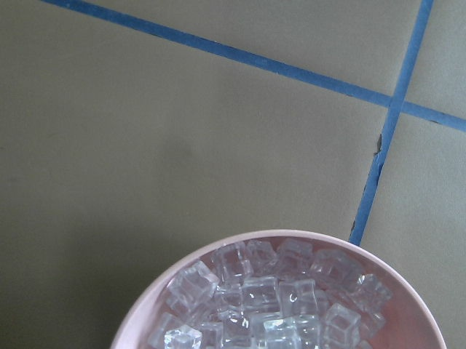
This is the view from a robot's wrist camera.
Confirm or deny: the ice cube near x=259, y=290 is wider than 0.4 inches.
=> yes
What distance is the ice cube near x=259, y=290 from the camera at? I need it in inches.
=> 9.1 inches
